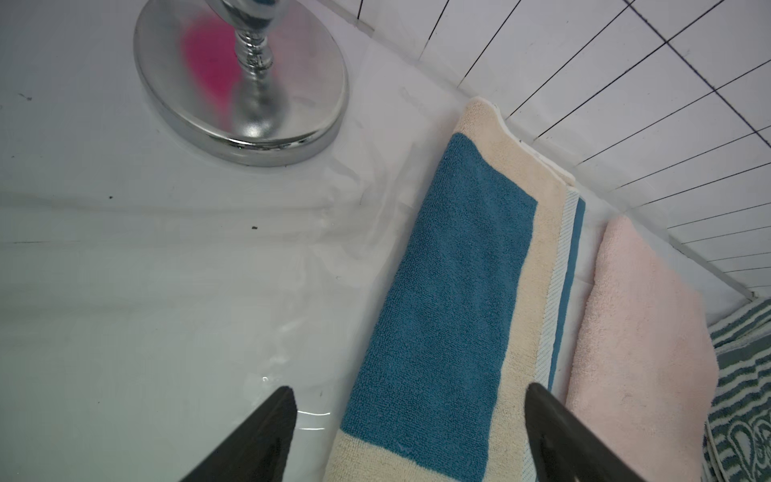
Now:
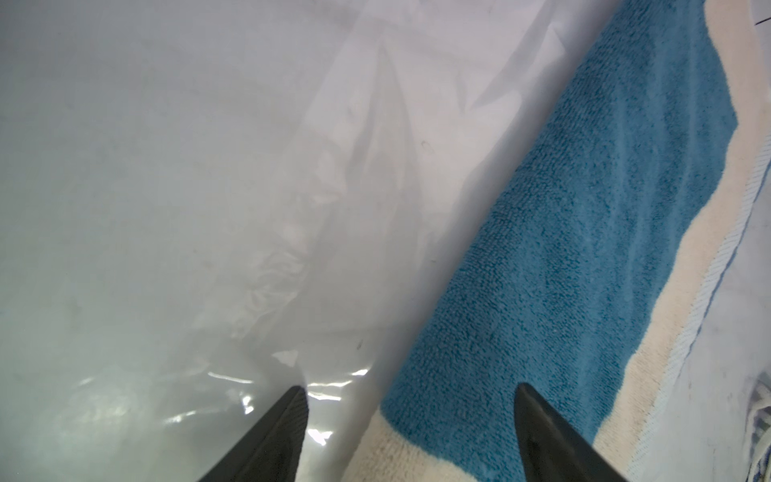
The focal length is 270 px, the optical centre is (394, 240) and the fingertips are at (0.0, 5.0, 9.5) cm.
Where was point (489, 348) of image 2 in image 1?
[391, 377]
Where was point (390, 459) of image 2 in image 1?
[344, 449]
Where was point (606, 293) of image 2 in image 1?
[464, 328]
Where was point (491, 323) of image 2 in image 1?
[388, 363]
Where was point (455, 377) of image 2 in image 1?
[372, 396]
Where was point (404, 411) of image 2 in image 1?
[348, 421]
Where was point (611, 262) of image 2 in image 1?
[461, 310]
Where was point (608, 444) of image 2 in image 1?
[501, 424]
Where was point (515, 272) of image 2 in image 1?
[398, 332]
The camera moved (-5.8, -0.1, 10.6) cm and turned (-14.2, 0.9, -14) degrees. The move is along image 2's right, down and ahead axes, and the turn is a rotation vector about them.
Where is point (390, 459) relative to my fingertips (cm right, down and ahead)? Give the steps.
Same point in image 1: (344, 449)
Lens distortion: small, but non-square pixels can throw off triangulation
Depth by eye ≈ 10.4 cm
Right of the camera ≈ -0.2 cm
Down from the camera ≈ 7.9 cm
Offset = (right, down, depth) - fingertips = (-0.2, 7.9, 10.4) - (0.0, 5.0, 9.5) = (-0.2, 2.9, 0.9) cm
Between the fingers? no
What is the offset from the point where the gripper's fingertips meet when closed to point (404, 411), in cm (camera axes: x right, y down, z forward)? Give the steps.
Same point in image 1: (348, 421)
Lens distortion: small, but non-square pixels can throw off triangulation
Depth by eye ≈ 10.5 cm
Right of the camera ≈ 0.4 cm
Down from the camera ≈ 6.2 cm
Offset = (right, down, depth) - fingertips = (0.4, 6.2, 10.5) - (0.0, 5.0, 9.5) = (0.4, 1.2, 1.0) cm
Between the fingers? maybe
